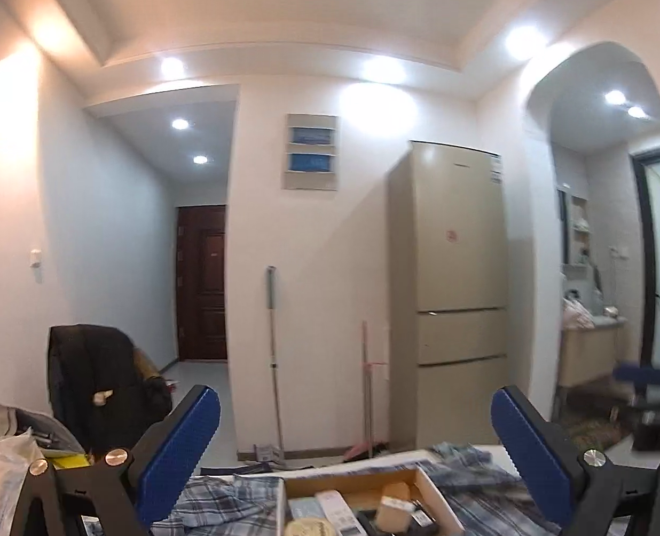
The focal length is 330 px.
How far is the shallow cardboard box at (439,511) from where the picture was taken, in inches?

That's 14.6 in.

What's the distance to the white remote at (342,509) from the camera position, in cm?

39.8 cm from the camera.

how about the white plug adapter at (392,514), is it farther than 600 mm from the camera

no

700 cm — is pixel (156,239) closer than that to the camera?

yes

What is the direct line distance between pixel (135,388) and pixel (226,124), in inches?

Best guess: 89.3 in.

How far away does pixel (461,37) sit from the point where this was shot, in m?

It's about 1.629 m away.

